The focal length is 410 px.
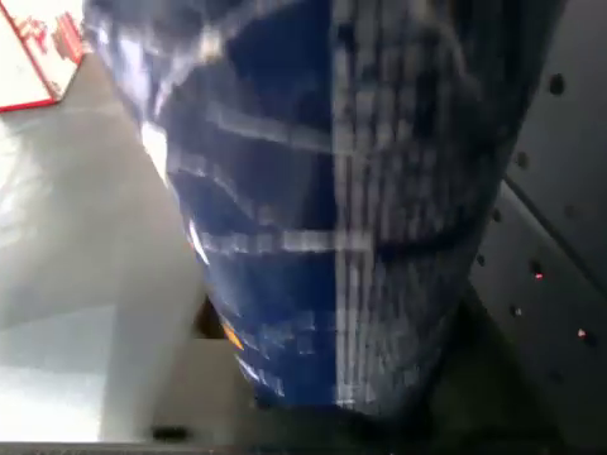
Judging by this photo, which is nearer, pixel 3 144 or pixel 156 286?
pixel 156 286

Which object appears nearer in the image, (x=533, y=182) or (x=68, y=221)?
(x=533, y=182)

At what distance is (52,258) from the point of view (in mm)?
208

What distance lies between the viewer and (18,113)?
305 millimetres

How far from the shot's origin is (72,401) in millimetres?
159

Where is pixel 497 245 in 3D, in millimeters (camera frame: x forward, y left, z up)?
(164, -76, -7)

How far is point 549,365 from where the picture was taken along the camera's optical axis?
14.2cm

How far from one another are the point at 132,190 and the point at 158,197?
0.019 metres

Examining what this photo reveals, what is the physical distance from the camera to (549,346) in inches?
5.55

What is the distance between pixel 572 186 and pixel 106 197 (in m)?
0.227

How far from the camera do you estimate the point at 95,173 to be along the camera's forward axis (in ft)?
0.829

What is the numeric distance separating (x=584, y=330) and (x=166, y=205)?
0.663 feet

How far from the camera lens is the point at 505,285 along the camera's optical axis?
16.2cm

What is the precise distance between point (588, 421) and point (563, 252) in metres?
0.052

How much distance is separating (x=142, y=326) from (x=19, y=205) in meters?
0.120

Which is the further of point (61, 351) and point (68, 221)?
point (68, 221)

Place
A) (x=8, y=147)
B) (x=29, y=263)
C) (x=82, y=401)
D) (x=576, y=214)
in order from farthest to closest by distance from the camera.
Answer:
(x=8, y=147)
(x=29, y=263)
(x=82, y=401)
(x=576, y=214)

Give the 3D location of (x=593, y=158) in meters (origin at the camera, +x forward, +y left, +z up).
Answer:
(0.113, -0.079, 0.019)

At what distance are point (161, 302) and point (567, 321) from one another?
160mm

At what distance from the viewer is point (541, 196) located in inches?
5.35

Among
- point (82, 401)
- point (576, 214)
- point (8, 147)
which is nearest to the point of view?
point (576, 214)

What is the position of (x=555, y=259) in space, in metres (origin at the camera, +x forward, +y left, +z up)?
(0.133, -0.080, -0.010)

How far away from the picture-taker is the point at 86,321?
7.25 inches
